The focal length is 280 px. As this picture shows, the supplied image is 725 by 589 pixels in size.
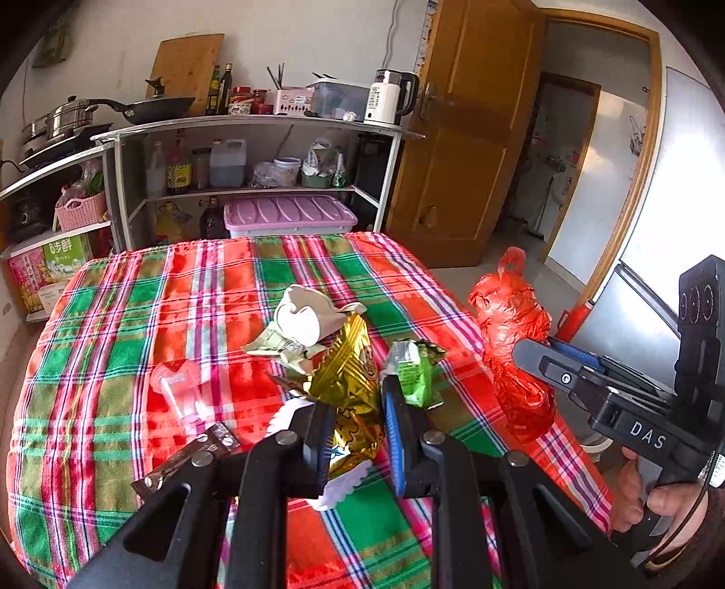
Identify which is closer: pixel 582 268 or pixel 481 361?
pixel 481 361

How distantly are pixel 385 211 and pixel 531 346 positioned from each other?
1.216 metres

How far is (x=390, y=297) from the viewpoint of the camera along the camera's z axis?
1.168ft

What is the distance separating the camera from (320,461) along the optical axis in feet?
0.240

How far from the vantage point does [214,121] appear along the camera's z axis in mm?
638

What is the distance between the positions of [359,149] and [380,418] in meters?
1.403

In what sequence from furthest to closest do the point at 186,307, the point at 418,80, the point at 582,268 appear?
1. the point at 582,268
2. the point at 418,80
3. the point at 186,307

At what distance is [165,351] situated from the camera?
22.1 cm

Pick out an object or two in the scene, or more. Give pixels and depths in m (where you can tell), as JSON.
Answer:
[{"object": "plaid tablecloth", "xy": [135, 317], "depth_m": 0.243}, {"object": "green wrapper", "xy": [412, 369]}, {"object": "brown wrapper", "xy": [186, 458]}, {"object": "clear plastic cup", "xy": [181, 389]}, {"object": "crushed white paper cup", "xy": [303, 317], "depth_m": 0.243}]

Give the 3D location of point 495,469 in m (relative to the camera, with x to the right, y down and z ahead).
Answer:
(0.041, 0.047, 0.066)

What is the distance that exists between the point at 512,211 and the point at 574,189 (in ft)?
3.319

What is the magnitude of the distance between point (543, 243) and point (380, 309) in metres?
3.546

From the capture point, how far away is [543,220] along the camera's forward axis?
2997 millimetres

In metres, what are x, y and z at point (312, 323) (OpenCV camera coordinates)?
(-0.040, 0.010, 0.243)

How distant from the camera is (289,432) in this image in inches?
3.18

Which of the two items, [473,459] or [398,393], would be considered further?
[398,393]

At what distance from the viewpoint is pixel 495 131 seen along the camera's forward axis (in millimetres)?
1097

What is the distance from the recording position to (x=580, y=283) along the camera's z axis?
6.263ft
